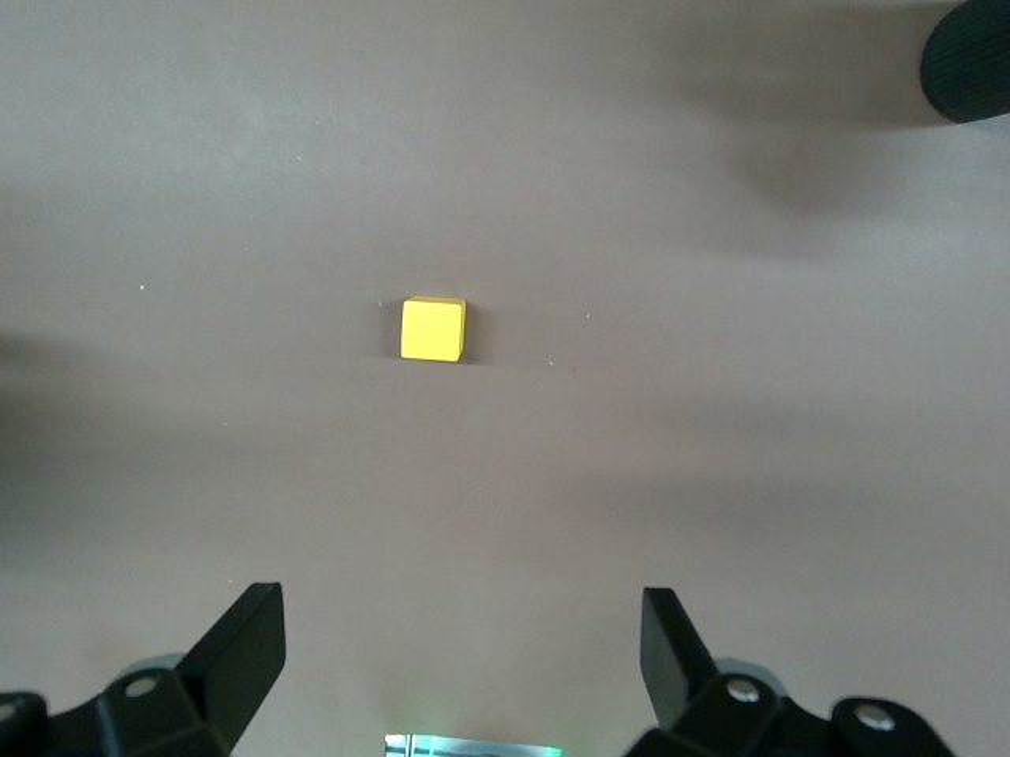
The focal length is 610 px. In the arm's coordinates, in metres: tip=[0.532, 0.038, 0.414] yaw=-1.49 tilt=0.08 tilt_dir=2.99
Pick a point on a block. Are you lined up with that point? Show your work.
Block: pixel (433, 319)
Spot straight below the gripper: (501, 357)
Error right in the image ≈ -0.055 m
Error up in the image ≈ 0.042 m
Image right, in the arm's axes = (cos(yaw), sin(yaw)) = (cos(-1.49), sin(-1.49)) = (0.081, -0.997)
Image up, in the arm's axes = (-sin(yaw), cos(yaw)) = (0.997, 0.081)
Move = error right * image right + error up * image up = -0.055 * (0.081, -0.997) + 0.042 * (0.997, 0.081) = (0.037, 0.058) m
New position = tip + move = (0.532, 0.038) + (0.037, 0.058) = (0.569, 0.096) m
Distance to move = sqrt(0.037^2 + 0.058^2) = 0.069 m
Lined up (within 0.02 m)? 0.069 >= 0.02, so no
